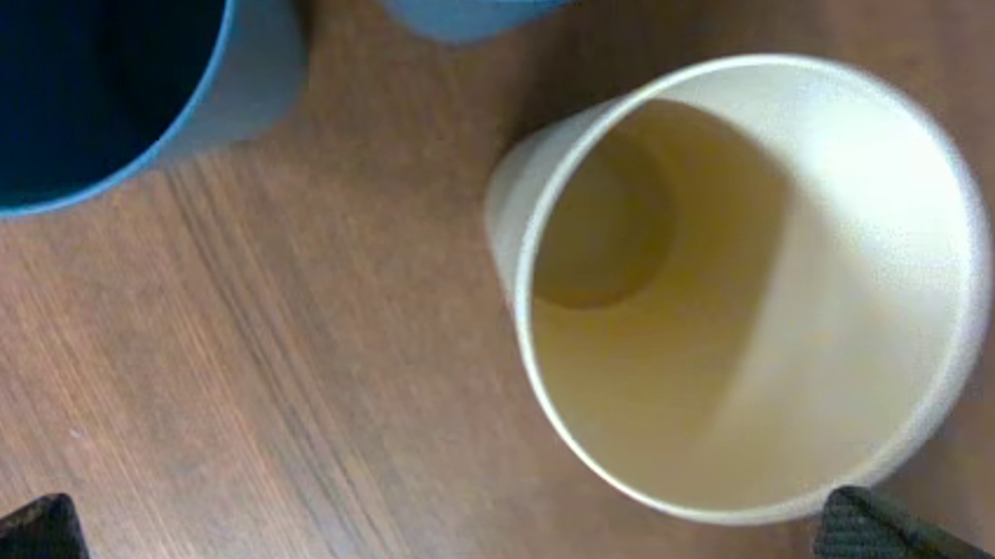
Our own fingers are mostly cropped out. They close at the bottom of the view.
Q: My fingers vs the blue cup at pixel x=3, y=24: how far apart, left to right?
A) 12.4 cm left
B) 12.4 cm right
A: A
Q: For the gripper to line up with the blue cup at pixel x=3, y=24, what vertical move in the gripper's own frame is needed?
A) 4.1 cm up
B) 4.1 cm down
A: A
Q: How far forward of the tool tip is the blue cup at pixel x=3, y=24, along the tool axis?
A) 47.4 cm
B) 14.2 cm
C) 25.9 cm
A: B
